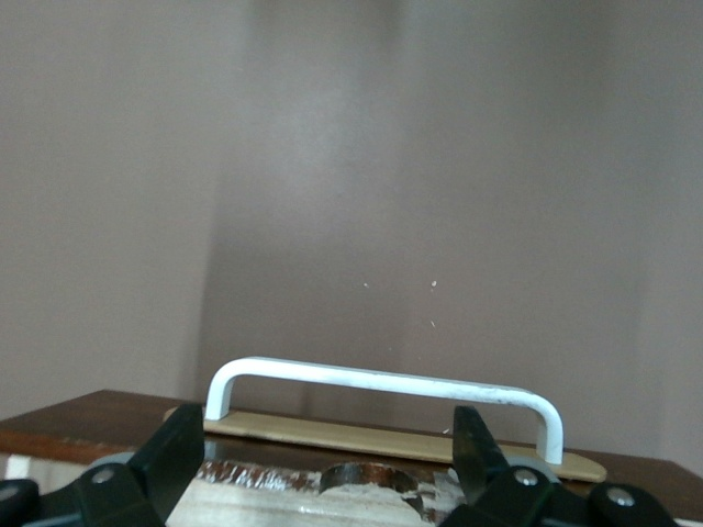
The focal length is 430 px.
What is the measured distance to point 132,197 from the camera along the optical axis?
1.188 ft

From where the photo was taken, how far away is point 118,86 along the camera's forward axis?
364mm

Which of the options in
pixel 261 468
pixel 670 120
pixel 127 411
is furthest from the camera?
pixel 670 120

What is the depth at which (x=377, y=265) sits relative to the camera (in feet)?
1.146

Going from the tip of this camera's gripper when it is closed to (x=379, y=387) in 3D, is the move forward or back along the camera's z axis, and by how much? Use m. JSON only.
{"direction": "forward", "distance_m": 0.033}

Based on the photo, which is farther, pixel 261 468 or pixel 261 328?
pixel 261 328

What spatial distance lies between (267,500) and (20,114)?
0.396 meters

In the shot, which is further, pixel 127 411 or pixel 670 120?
pixel 670 120

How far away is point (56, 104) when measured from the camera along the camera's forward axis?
1.204ft

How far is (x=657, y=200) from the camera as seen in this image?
33.6 centimetres

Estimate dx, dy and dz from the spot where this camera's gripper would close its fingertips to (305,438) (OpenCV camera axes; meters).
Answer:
(-0.011, 0.013, 0.024)

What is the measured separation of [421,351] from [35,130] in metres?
0.382

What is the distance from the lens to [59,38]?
0.367 metres

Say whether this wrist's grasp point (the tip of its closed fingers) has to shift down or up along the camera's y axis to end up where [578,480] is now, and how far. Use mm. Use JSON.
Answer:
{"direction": "down", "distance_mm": 29}

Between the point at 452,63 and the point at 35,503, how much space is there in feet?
1.207

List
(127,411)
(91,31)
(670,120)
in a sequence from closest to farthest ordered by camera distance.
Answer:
(127,411), (670,120), (91,31)

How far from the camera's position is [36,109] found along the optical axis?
36.8 centimetres

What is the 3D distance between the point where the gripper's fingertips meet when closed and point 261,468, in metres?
0.031

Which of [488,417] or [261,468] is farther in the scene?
[488,417]

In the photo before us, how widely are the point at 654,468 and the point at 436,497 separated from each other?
0.408 feet

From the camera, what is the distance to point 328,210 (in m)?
0.352

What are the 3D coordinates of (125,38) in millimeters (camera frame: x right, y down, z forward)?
(-198, -198, 364)

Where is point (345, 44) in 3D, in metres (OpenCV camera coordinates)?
(-0.008, -0.187, 0.353)

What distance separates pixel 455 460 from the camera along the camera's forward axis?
14.7cm

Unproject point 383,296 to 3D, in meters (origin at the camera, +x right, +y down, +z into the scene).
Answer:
(0.024, 0.024, 0.349)

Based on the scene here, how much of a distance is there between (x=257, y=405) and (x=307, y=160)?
20.8cm

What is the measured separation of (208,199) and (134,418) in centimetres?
20.4
